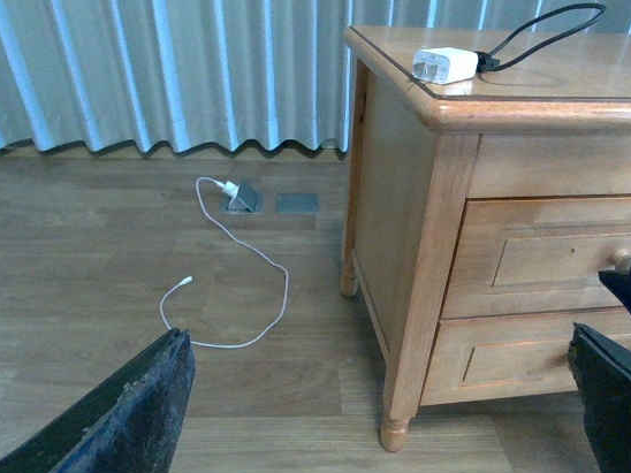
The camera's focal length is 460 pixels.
<question>Left or right of the claw is the drawer at (x=530, y=257)?</question>
<answer>I'm going with right.</answer>
<question>Would a 0.14 metres advance of the TCP along its approach vector fall short of the drawer at (x=530, y=257)?</question>
<answer>yep</answer>
